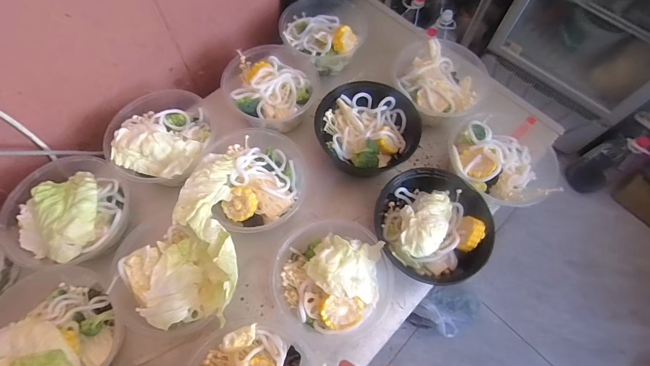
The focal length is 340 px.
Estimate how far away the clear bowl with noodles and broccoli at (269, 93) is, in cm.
60.4
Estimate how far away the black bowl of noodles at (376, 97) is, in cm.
57.9
